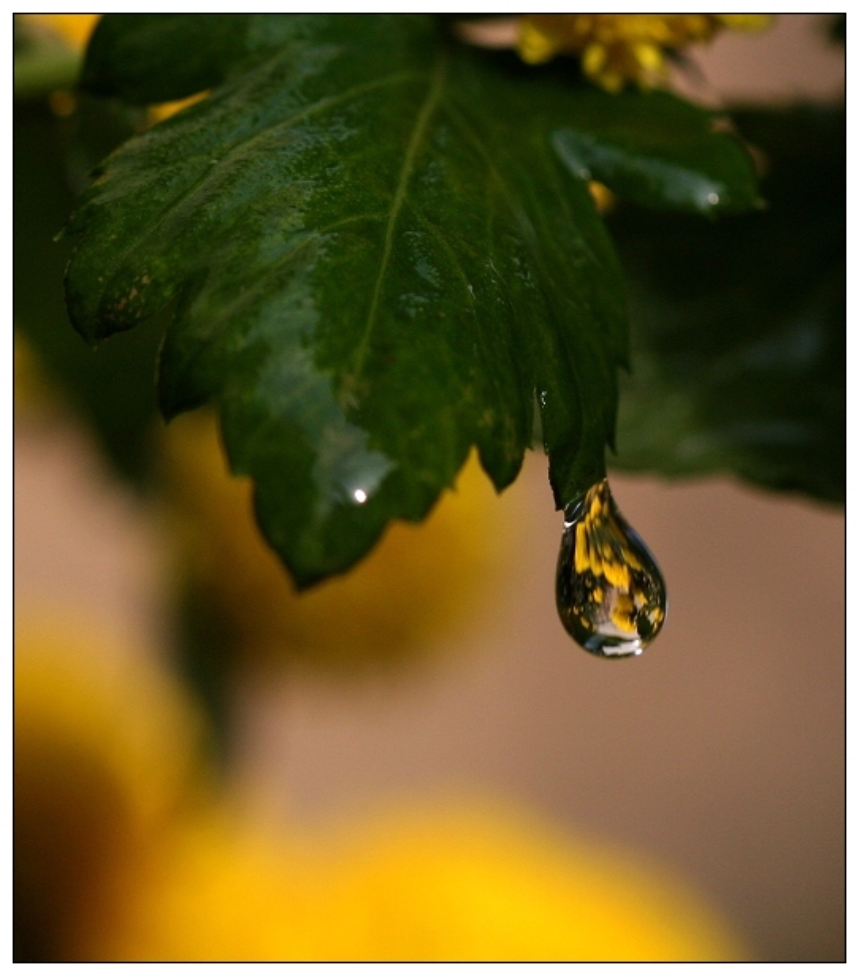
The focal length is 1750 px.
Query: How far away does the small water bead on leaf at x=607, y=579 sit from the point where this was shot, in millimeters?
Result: Roughly 73 millimeters.
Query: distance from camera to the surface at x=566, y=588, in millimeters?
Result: Roughly 73 millimeters.
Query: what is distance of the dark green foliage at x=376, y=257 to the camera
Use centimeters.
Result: Roughly 6.4 centimeters.
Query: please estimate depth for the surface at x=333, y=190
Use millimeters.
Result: Roughly 66 millimeters.
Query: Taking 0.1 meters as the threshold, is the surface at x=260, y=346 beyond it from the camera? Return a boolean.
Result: False
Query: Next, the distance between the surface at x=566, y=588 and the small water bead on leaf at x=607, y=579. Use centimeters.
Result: Roughly 0.2 centimeters.
